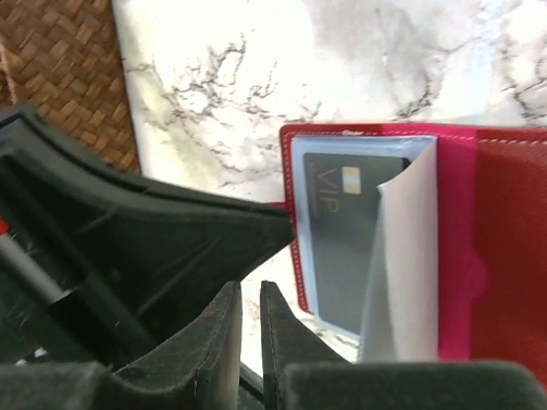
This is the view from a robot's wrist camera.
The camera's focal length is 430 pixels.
### For a grab at the centre of this view, which way would the grab be too far relative to the small red folding card holder at (524, 194), left or right?
Left

### Turn this picture through a half turn: is the small red folding card holder at (524, 194) then on the right or left of it?
Left

